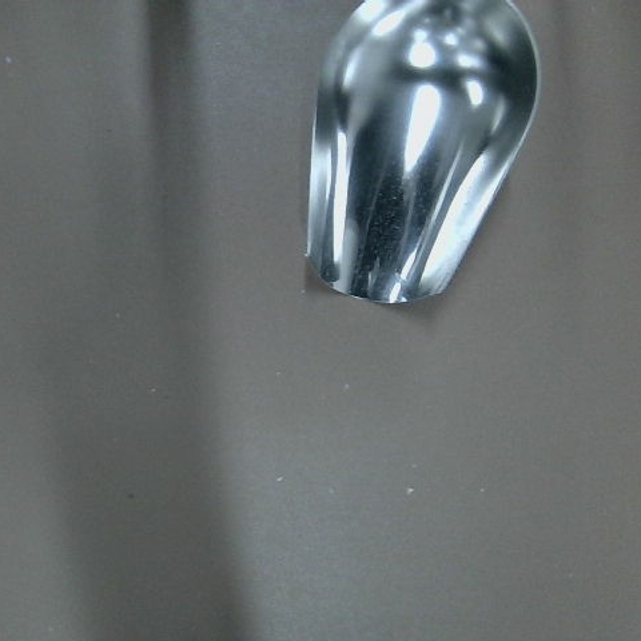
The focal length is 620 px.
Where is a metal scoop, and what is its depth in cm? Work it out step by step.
Pixel: (429, 87)
Edges: (314, 140), (514, 157)
Span in the image = √((514 - 314)² + (157 - 140)²) = 201 px
Actual span ≈ 9.6 cm
Distance from the camera = focal length · actual span / span in the image = 620 · 9.6 / 201 = 29.6 cm
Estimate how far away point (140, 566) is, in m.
0.331
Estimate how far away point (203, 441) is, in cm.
32.7
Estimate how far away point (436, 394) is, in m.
0.319
